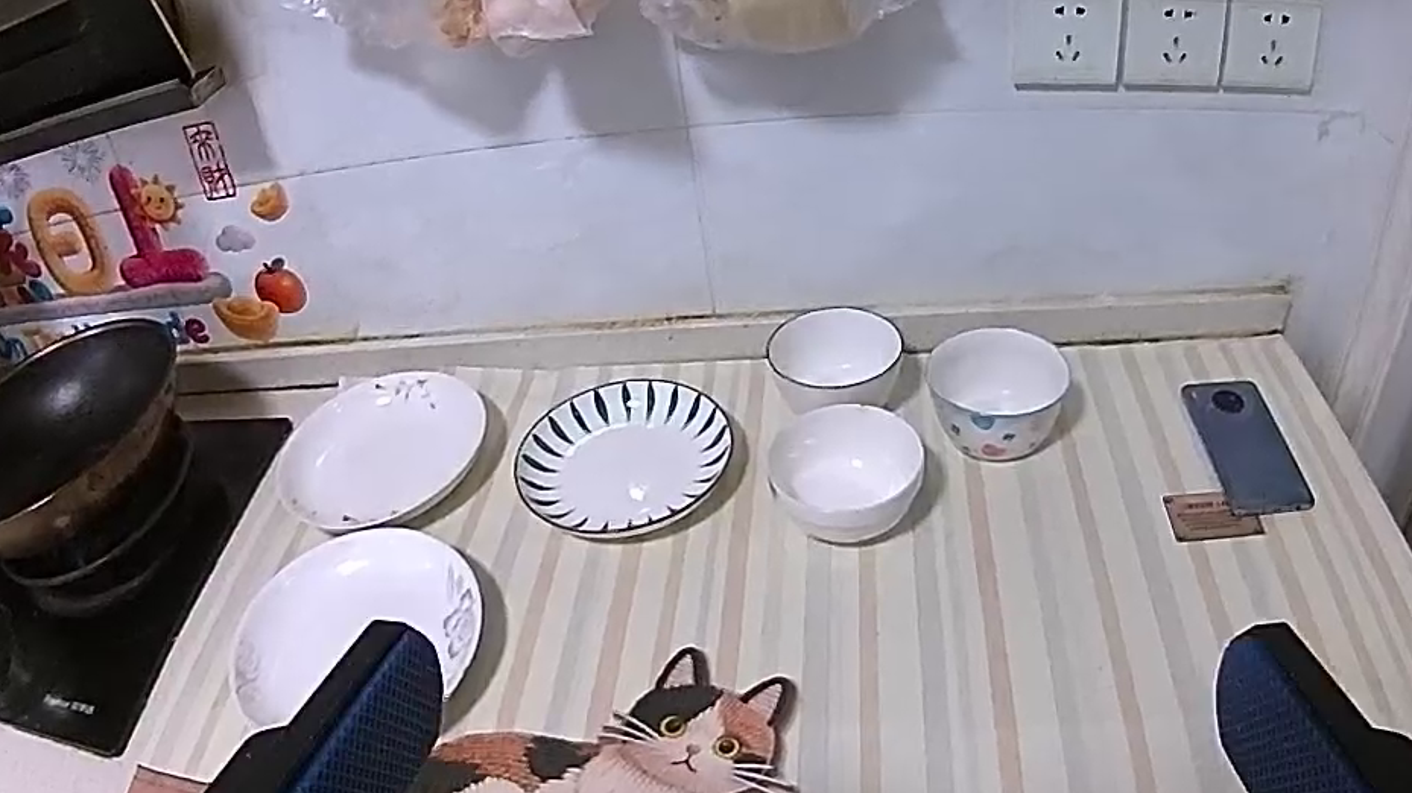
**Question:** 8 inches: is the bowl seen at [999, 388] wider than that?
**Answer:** nope

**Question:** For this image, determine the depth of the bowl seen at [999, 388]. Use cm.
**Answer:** It's 74.4 centimeters away.

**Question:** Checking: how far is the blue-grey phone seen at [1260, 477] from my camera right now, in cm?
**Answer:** Approximately 67.7 centimeters.

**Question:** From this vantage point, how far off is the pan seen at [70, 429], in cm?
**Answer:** The pan seen at [70, 429] sits about 69.7 centimeters away.

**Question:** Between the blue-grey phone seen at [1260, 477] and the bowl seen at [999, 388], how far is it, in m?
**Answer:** The distance is about 0.223 meters.

